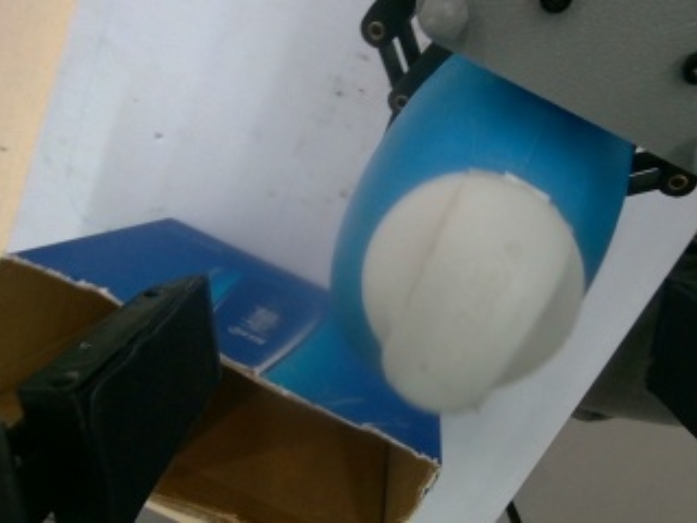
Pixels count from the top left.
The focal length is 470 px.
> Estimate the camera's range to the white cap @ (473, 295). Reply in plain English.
It's about 2.5 inches away.
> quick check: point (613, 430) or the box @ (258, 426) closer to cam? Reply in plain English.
The box @ (258, 426) is nearer the lens.
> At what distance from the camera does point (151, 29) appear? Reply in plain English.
14.6 inches, roughly.
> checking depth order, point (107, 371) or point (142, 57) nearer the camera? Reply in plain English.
Should be point (107, 371).
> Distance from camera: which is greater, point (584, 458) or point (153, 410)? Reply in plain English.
Point (584, 458) is the more distant one.
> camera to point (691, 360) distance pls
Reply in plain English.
Around 3.1 inches.
